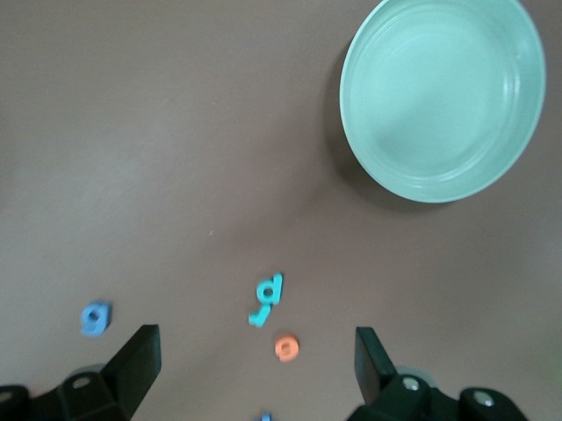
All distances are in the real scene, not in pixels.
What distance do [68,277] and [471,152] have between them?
0.43 m

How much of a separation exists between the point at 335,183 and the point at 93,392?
10.91 inches

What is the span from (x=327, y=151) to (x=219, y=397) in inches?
11.77

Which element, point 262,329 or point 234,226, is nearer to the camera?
point 234,226

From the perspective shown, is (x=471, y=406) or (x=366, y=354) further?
(x=366, y=354)

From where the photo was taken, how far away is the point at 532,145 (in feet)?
1.16

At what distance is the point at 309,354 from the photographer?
383mm

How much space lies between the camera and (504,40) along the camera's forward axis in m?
0.32

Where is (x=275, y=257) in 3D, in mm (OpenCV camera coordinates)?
(-8, 47, 354)

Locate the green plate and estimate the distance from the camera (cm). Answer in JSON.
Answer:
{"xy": [443, 96], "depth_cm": 32.9}

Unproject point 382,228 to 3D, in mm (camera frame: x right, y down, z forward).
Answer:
(105, 17, 358)

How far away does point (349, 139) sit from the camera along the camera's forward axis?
0.997 ft

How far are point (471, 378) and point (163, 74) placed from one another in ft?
1.59

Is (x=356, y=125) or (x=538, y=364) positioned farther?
(x=538, y=364)

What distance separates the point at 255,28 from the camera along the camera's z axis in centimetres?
30.5

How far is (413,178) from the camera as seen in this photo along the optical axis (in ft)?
1.11

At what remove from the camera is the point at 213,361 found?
0.37 m

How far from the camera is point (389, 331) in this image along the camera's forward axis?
387 mm
